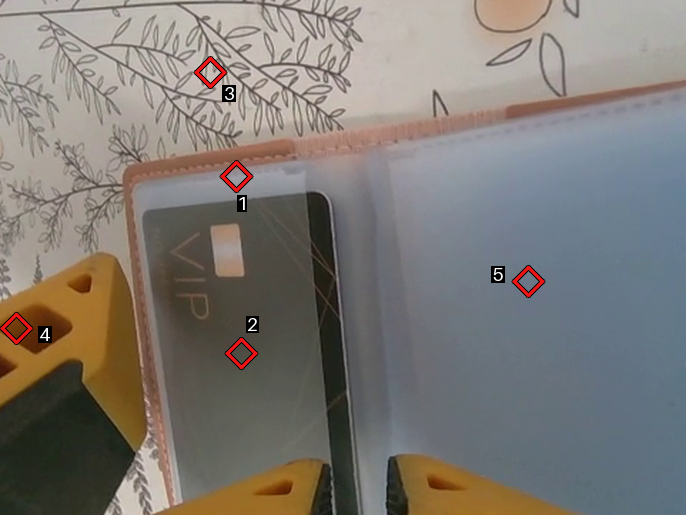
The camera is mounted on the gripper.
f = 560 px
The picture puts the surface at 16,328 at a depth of 4.1in.
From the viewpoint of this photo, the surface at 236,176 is 4.7in away.
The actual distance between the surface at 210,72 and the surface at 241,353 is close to 2.5in.
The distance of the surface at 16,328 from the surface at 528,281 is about 3.7in.
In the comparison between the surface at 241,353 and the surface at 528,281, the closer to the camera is the surface at 528,281.
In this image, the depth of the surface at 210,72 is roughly 5.1in.
